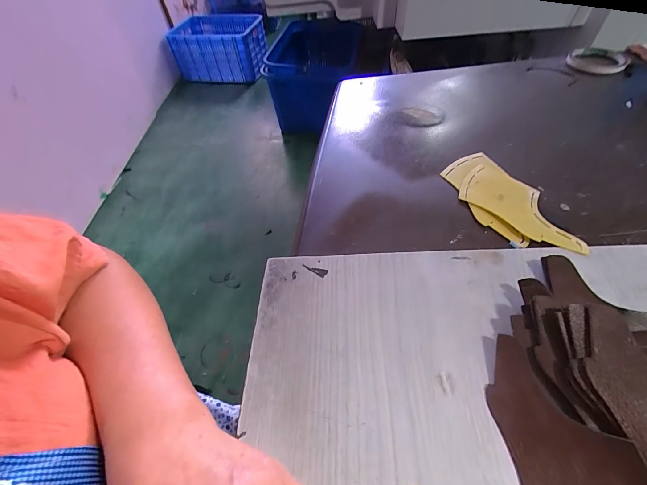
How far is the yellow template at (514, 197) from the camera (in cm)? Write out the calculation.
Endpoints: (451, 163), (586, 254)
Real span ≈ 18.1 cm
Span in the image = √((586 - 451)² + (254 - 163)²) = 163 px
Focal length ≈ 310 px
Distance = focal length × real span / span in the image = 310 × 18.1 / 163 = 34.4 cm
